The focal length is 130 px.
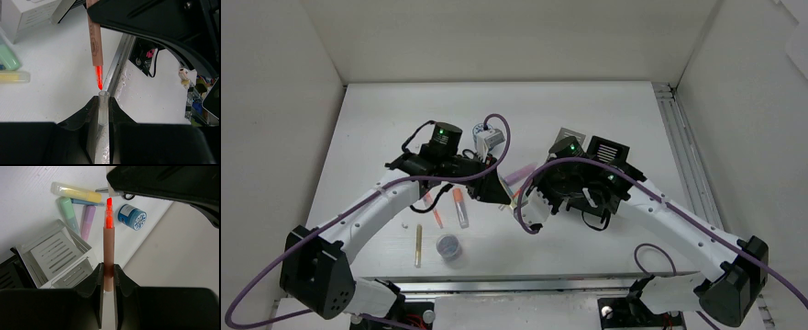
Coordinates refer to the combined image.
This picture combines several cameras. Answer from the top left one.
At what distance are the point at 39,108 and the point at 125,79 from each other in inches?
10.61

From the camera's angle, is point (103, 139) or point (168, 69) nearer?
point (103, 139)

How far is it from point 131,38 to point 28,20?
0.336 metres

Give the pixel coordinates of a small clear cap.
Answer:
(103, 107)

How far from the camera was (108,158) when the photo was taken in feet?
1.254

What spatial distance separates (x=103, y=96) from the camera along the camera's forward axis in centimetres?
13.8

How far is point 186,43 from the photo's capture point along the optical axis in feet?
0.344

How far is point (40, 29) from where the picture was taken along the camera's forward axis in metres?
0.290

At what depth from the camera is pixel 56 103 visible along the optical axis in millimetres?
302

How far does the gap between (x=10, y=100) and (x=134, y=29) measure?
258mm

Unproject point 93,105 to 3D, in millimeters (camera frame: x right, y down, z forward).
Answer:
(-12, 18, 112)

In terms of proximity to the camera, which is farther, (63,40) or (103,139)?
(103,139)

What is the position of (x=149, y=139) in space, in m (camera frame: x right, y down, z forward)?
(0.010, 0.013, 0.032)

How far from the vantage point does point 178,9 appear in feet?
0.342

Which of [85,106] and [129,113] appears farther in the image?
[129,113]

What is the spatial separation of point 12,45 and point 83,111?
0.248 metres

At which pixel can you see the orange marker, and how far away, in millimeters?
(95, 41), 126 millimeters

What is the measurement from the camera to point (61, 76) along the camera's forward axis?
0.313 m

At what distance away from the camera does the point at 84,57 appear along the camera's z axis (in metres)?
0.354
